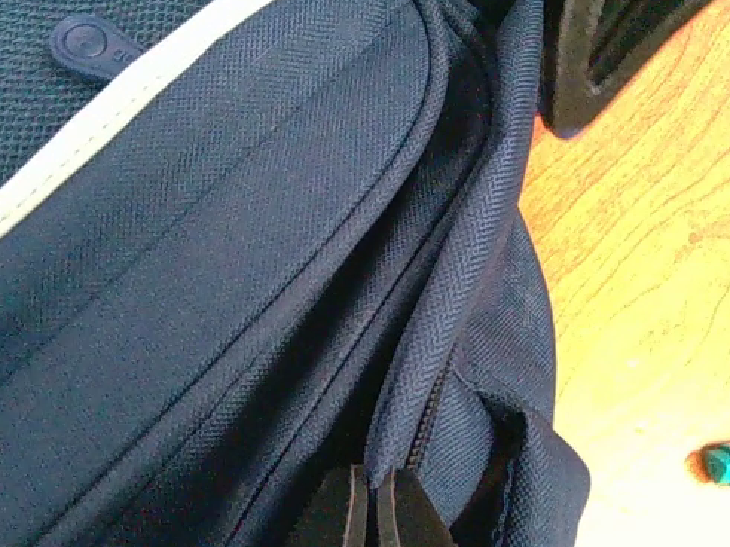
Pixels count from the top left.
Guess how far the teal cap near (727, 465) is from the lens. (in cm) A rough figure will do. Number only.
17
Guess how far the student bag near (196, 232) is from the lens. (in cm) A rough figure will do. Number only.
12
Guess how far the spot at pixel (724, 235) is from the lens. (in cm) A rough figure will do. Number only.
20
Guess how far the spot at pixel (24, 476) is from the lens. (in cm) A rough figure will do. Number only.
11
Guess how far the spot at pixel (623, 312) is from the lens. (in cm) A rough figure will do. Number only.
19
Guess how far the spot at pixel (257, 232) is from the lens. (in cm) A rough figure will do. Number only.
12
